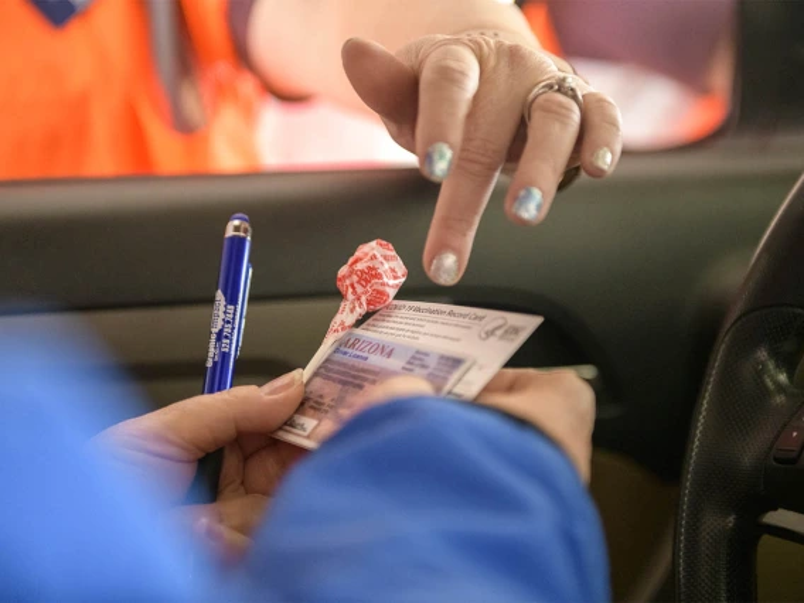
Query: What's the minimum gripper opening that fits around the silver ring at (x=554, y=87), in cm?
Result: 2 centimeters.
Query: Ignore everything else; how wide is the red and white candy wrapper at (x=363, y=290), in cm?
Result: 2 centimeters.
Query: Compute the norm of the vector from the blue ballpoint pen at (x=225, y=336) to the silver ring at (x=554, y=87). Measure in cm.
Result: 16 centimeters.
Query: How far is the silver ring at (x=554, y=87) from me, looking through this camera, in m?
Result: 0.47 meters.
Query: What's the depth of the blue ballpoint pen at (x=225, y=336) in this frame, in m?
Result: 0.51 meters.
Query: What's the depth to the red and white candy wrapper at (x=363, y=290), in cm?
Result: 48 centimeters.
